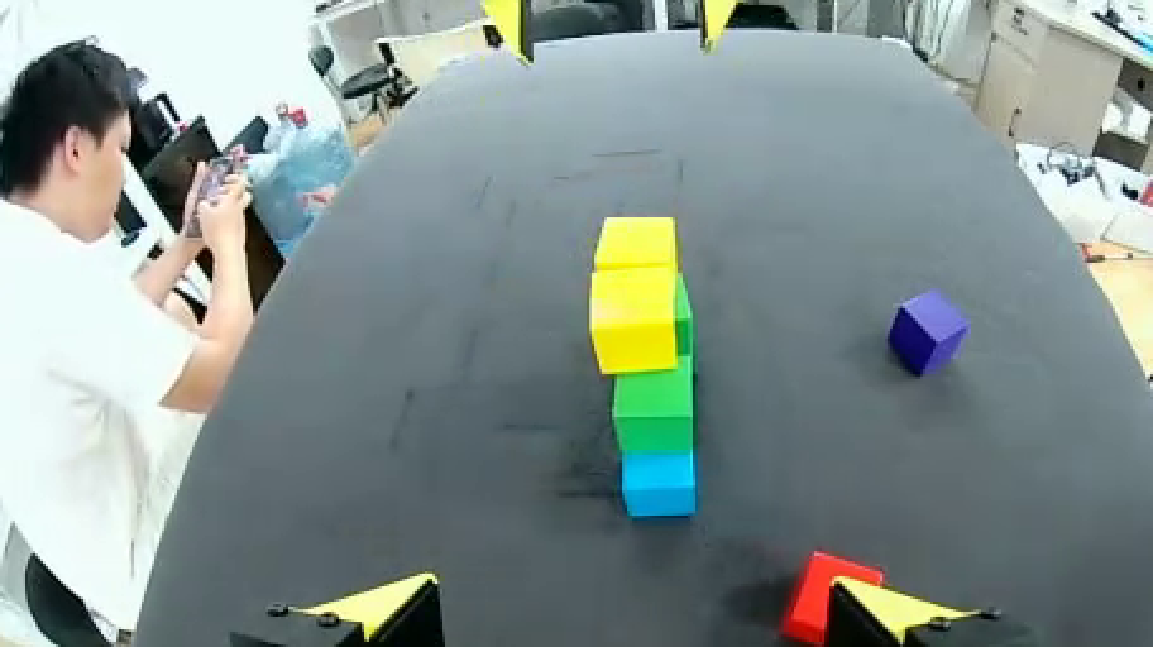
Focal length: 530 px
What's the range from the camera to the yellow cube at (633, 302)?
7.7 inches
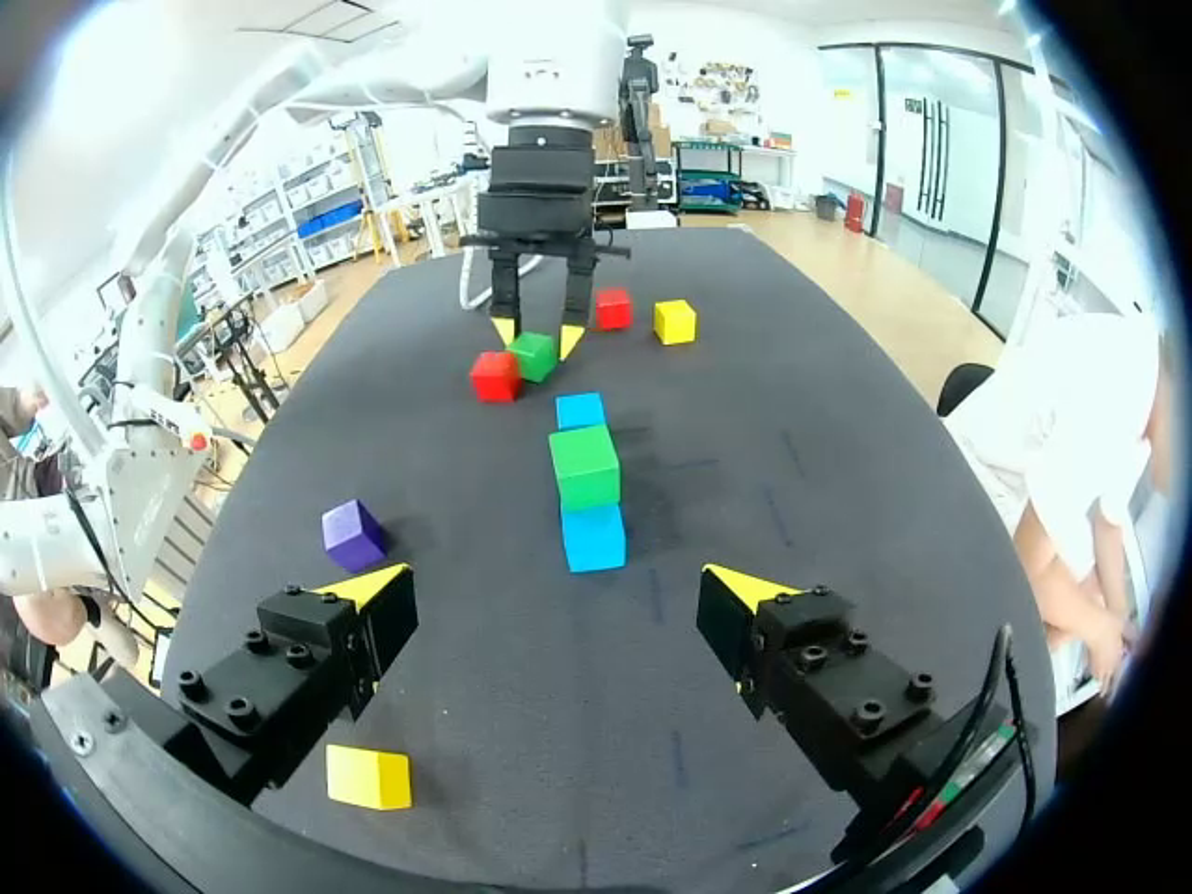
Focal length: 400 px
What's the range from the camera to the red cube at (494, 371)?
11.9 inches
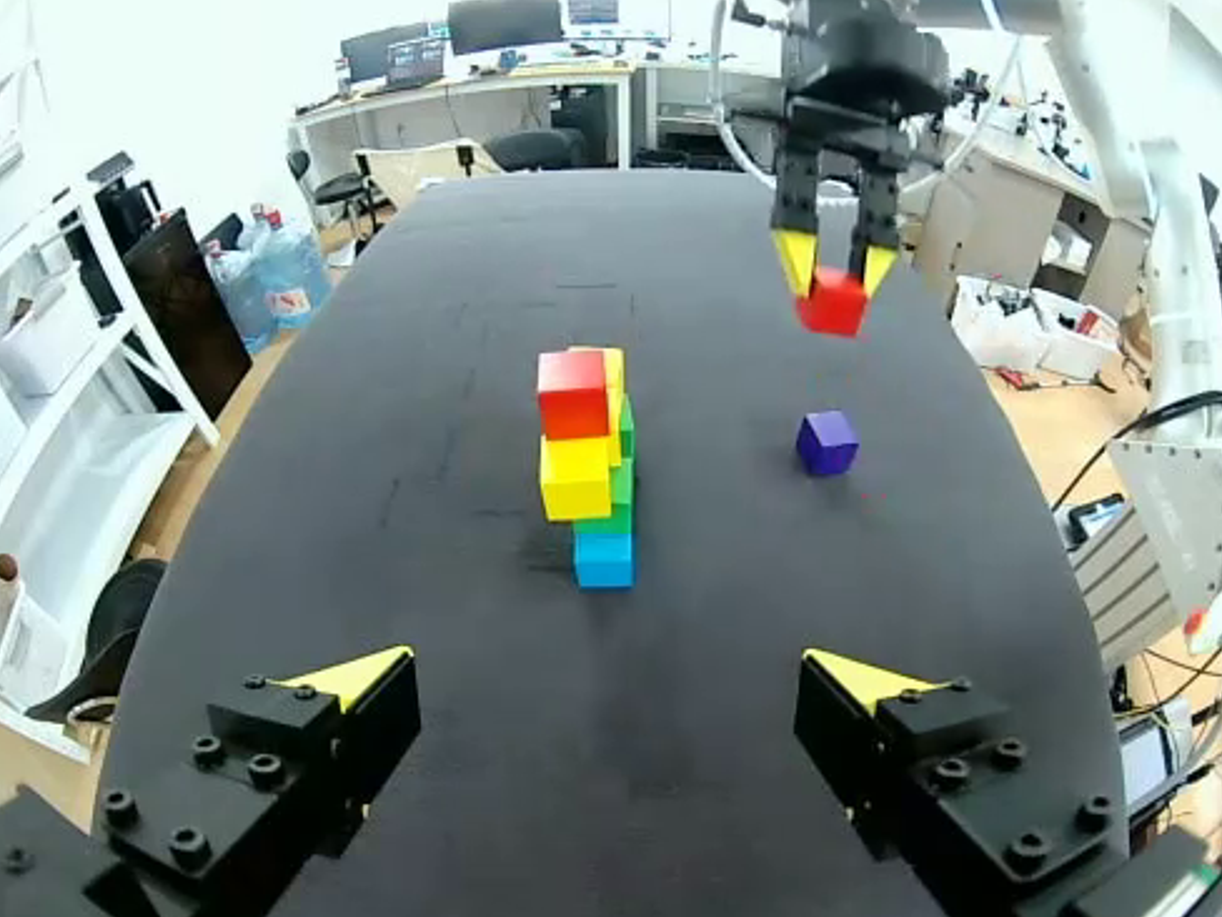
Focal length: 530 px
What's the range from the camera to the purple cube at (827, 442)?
12.5 inches
